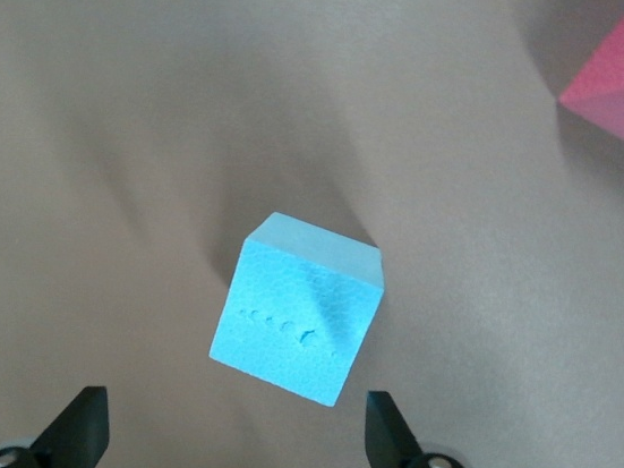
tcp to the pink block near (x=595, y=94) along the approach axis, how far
Roughly 0.4 in.

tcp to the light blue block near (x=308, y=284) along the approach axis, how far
Roughly 0.7 in.

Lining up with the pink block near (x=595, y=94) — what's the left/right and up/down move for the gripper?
Right by 5.3 in, up by 4.7 in.

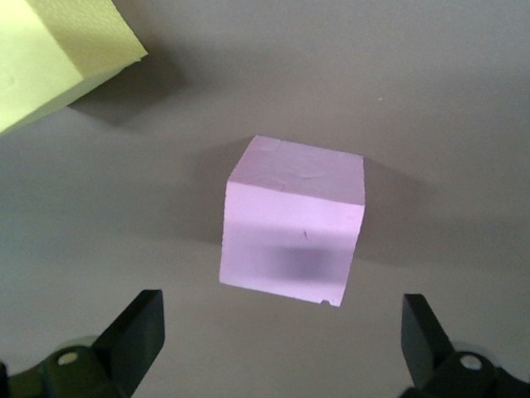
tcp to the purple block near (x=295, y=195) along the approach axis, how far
Roughly 0.6 in.

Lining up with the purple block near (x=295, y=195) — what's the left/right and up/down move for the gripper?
Right by 0.2 in, up by 1.8 in.

